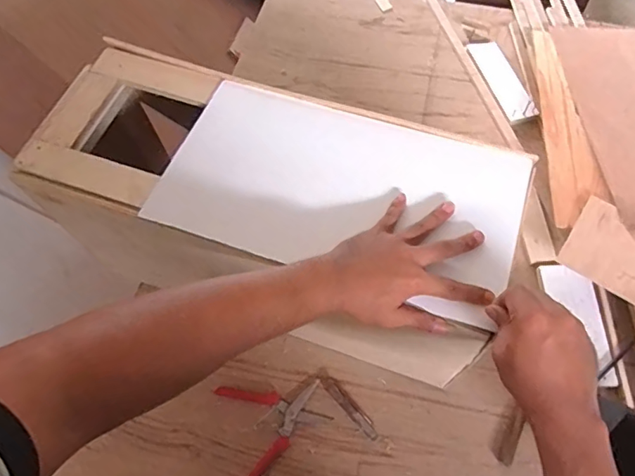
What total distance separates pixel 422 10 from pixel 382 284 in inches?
35.74

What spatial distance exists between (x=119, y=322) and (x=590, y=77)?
1000 millimetres

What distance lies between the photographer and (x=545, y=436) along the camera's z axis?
0.369 m

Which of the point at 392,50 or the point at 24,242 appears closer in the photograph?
the point at 392,50

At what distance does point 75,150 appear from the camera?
2.074ft

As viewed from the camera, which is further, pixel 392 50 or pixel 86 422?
pixel 392 50

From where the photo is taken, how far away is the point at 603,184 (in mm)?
817

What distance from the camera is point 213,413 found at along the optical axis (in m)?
0.750

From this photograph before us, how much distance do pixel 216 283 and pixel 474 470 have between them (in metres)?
0.518

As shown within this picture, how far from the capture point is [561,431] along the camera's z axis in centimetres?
36.4

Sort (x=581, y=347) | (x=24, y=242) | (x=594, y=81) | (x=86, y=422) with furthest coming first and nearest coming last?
(x=24, y=242) → (x=594, y=81) → (x=581, y=347) → (x=86, y=422)

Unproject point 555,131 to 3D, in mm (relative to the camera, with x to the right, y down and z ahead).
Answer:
(454, -202, 895)

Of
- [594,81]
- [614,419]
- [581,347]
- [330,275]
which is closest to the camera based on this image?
[581,347]

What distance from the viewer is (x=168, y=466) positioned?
2.369 ft

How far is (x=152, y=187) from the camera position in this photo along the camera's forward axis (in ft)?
1.942

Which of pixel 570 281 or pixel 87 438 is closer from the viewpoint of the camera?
pixel 87 438

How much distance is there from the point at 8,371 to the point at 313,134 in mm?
406

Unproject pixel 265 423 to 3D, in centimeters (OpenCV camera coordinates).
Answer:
(-7.7, 28.0, 73.5)

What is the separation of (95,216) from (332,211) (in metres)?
0.318

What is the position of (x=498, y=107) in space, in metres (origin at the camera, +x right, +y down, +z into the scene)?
(0.376, -0.272, 0.984)

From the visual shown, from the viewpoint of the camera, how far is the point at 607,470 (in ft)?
1.155

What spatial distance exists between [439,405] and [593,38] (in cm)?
87.4

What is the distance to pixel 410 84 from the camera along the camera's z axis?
40.56 inches
